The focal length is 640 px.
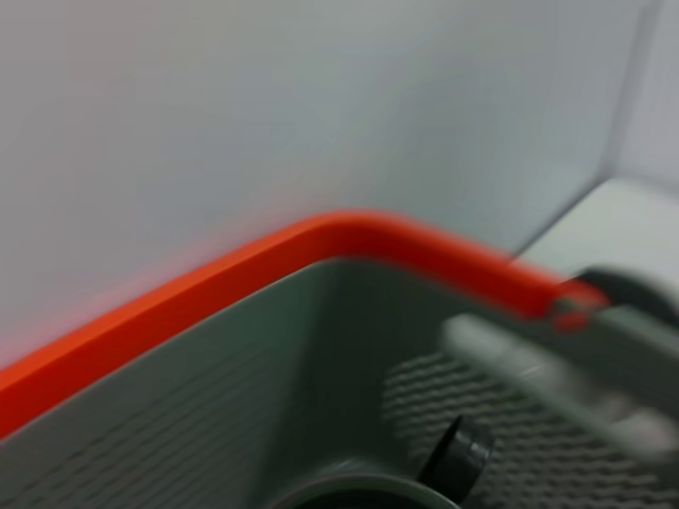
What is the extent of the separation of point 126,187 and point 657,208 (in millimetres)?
647

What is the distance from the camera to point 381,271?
1.106 feet

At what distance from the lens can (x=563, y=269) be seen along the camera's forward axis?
624 millimetres

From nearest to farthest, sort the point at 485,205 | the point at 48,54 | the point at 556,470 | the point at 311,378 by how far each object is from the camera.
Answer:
the point at 48,54
the point at 556,470
the point at 311,378
the point at 485,205

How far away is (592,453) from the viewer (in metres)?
0.306

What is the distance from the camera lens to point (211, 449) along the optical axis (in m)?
0.342

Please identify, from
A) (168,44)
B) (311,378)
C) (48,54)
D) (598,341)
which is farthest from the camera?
(311,378)

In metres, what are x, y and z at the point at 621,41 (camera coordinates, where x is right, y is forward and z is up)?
(0.284, 0.642, 0.214)

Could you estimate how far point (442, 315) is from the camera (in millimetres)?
330

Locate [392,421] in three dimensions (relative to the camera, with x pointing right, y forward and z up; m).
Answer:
(0.036, 0.390, -0.098)

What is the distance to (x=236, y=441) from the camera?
35.5cm

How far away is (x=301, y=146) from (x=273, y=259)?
0.188ft

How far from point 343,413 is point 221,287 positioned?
5.61 inches

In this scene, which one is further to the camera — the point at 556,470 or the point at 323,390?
the point at 323,390

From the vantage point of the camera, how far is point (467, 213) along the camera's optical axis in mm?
510

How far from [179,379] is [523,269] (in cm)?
16.8

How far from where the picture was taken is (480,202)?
1.700ft

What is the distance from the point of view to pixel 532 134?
0.547 meters

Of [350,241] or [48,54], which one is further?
[350,241]

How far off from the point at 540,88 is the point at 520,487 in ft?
1.048

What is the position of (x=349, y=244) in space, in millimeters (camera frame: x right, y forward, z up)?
(9, 335, 7)

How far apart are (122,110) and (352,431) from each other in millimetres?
254

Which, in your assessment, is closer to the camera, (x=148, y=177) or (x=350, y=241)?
(x=148, y=177)
